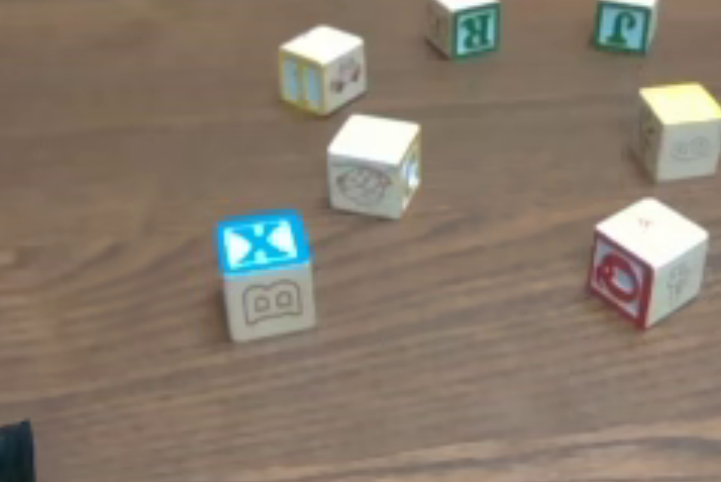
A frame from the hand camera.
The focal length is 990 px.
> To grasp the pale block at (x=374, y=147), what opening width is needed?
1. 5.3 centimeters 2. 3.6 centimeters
2. 3.6 centimeters
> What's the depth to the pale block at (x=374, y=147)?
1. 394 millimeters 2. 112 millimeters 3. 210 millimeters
1. 394 millimeters
